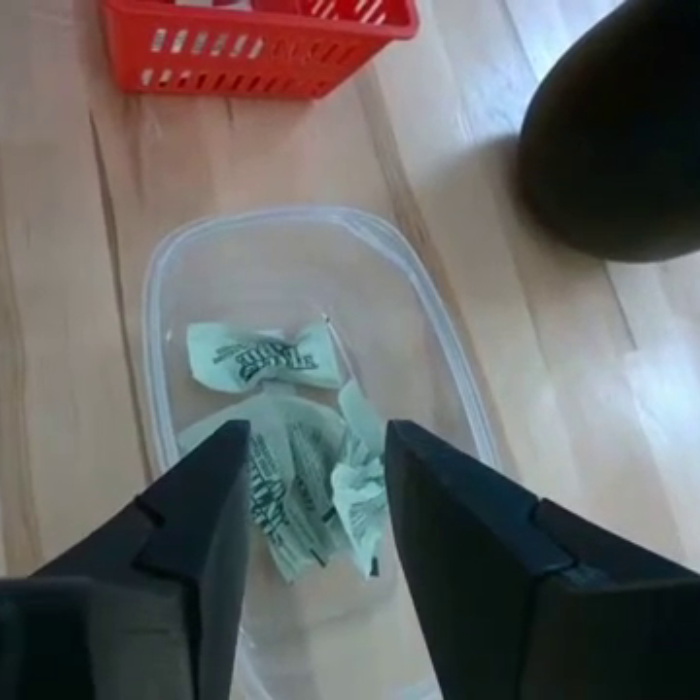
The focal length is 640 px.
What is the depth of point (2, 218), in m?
0.214
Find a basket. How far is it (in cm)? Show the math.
Location: (286, 49)
Edge pixels: (109, 49), (380, 49)
Size in the image = 380 - 109 = 271 px
Actual size ≈ 9.6 cm
Depth = focal length * actual size / size in the image = 640 * 9.6 / 271 = 22.7 cm
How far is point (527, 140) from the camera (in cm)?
27.9
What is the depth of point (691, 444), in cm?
28.6
